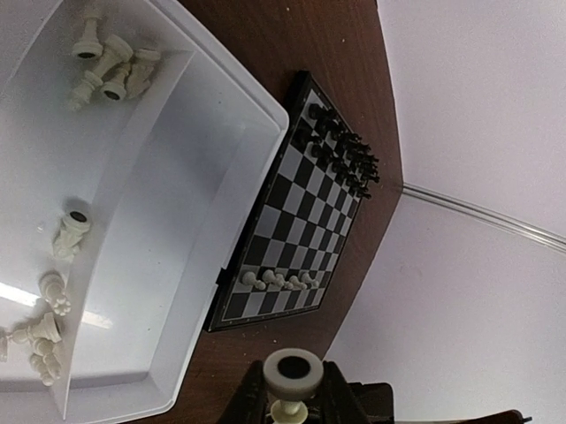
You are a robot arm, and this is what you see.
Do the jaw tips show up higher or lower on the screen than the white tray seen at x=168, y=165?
The jaw tips are lower in the image.
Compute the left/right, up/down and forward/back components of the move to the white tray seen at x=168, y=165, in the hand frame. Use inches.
3.5 in to the left, 1.6 in up and 5.2 in forward.
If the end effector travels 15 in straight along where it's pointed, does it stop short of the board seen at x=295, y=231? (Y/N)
N
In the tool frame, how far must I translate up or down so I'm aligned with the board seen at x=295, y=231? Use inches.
The gripper's vertical error to the board seen at x=295, y=231, expressed in its own frame, is 2.8 in down.
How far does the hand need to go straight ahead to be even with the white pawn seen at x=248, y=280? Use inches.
Roughly 7.2 in ahead of the tips.
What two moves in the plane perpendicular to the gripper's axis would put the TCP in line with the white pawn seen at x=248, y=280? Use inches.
Go 1.8 in to the left and 3.6 in down.
